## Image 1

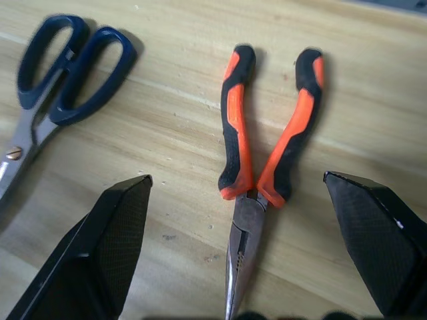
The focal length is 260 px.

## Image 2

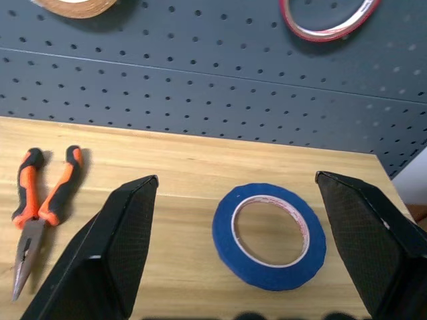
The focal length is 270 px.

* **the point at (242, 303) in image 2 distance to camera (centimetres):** 22.0
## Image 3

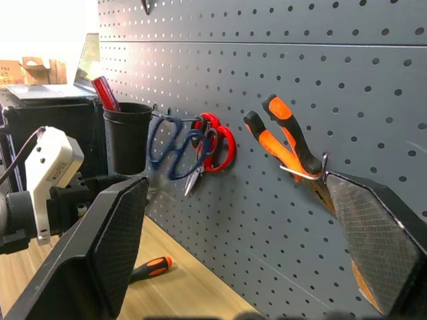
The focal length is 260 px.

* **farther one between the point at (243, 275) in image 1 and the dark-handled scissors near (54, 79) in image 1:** dark-handled scissors near (54, 79) in image 1
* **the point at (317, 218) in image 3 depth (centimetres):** 31.7
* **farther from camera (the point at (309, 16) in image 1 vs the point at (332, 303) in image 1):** point at (309, 16) in image 1
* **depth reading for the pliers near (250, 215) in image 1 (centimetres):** 13.7
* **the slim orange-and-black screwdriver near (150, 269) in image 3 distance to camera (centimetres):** 45.5
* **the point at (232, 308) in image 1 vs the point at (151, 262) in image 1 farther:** point at (151, 262) in image 1
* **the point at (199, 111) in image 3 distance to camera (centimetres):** 42.3
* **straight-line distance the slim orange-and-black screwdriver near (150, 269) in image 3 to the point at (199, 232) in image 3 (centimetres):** 10.9
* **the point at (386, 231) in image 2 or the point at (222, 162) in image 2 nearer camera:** point at (386, 231) in image 2
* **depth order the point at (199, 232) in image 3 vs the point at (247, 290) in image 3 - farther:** point at (199, 232) in image 3
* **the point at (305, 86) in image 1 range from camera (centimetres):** 14.4
